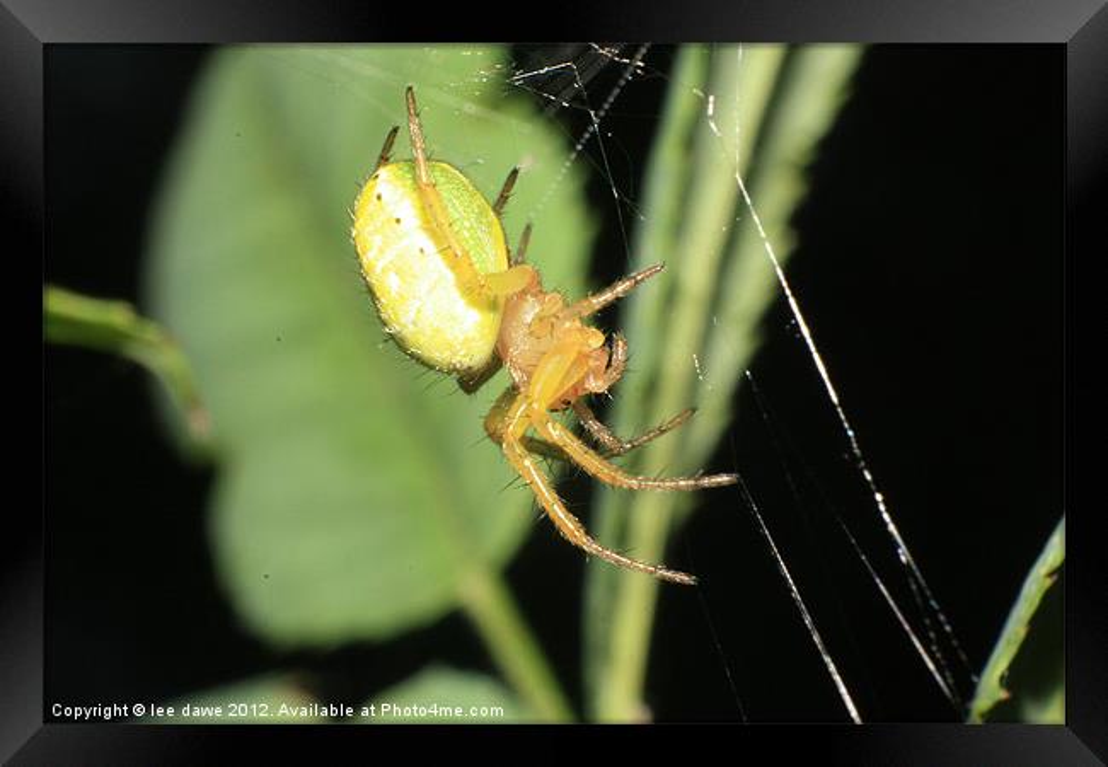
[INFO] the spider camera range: 4.1 cm
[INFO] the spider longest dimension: 1.4 cm
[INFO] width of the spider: 0.6 cm
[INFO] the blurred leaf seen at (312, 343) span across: 1.1 cm
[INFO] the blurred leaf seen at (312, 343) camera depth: 4.2 cm
